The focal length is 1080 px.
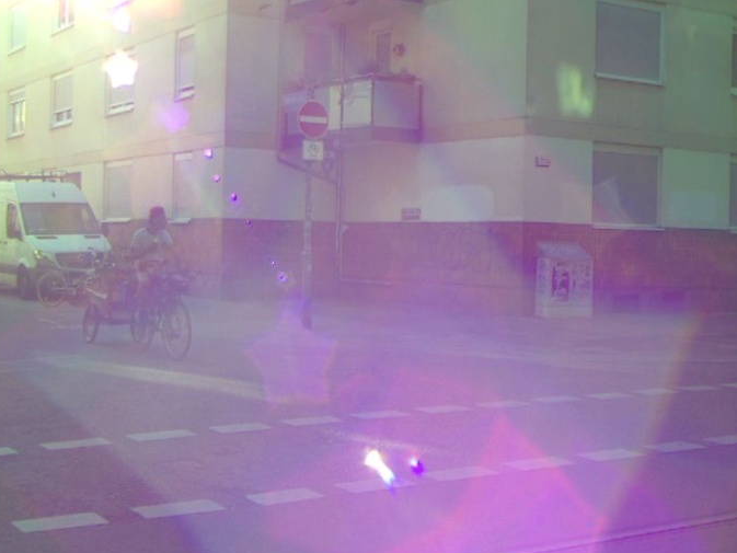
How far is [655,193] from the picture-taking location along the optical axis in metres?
22.1

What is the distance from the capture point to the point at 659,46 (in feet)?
72.1

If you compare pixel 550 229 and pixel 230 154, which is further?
pixel 230 154

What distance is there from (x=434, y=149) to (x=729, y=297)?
7.09 metres

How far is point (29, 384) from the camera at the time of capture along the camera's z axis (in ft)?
33.6

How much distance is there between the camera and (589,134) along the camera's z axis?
21.1 metres

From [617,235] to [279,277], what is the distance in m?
7.26

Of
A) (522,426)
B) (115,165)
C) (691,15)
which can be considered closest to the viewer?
(522,426)

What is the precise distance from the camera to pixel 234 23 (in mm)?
23042

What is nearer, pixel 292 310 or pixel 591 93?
pixel 292 310

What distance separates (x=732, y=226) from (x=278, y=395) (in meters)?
16.2

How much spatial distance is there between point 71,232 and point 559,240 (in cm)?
1026

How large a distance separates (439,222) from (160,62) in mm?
8344

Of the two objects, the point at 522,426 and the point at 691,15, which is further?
the point at 691,15

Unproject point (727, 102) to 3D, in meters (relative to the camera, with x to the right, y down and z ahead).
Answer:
(7.41, -3.52, 23.27)

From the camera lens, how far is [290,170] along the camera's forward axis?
24011 millimetres

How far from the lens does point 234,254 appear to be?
23186 millimetres

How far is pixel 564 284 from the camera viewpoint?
20.2 meters

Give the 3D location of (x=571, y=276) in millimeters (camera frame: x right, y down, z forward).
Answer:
(3651, -16, 20252)

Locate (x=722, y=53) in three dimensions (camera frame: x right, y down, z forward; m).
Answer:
(7.28, -4.48, 23.12)

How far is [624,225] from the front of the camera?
849 inches

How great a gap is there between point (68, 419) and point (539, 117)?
1347cm

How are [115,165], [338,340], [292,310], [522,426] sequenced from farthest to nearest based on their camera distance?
[115,165] > [292,310] > [338,340] > [522,426]
